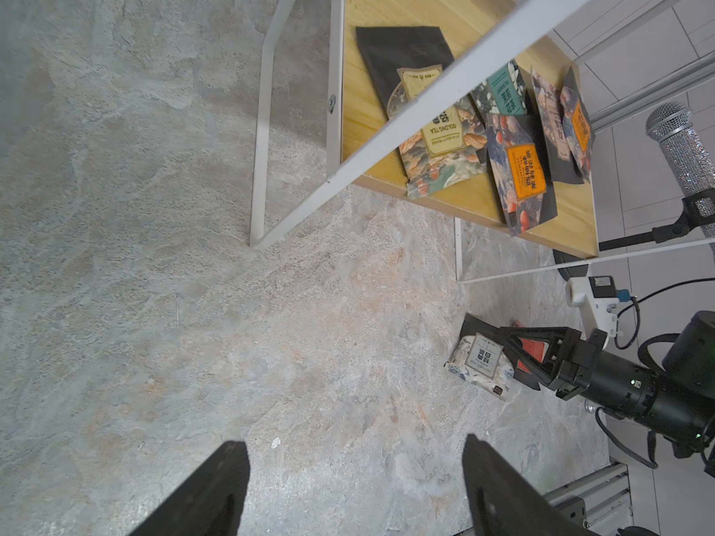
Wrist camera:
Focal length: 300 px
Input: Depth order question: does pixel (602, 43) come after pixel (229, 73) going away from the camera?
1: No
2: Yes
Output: 2
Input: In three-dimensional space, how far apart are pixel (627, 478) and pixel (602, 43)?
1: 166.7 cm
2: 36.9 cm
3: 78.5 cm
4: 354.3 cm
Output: 3
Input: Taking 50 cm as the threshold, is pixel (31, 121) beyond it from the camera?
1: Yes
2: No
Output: 2
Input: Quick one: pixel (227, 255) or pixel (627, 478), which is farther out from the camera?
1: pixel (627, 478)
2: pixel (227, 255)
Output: 1
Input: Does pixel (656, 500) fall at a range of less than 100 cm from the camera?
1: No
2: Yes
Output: 2
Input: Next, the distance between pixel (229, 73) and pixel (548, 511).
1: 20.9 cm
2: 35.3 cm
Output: 2
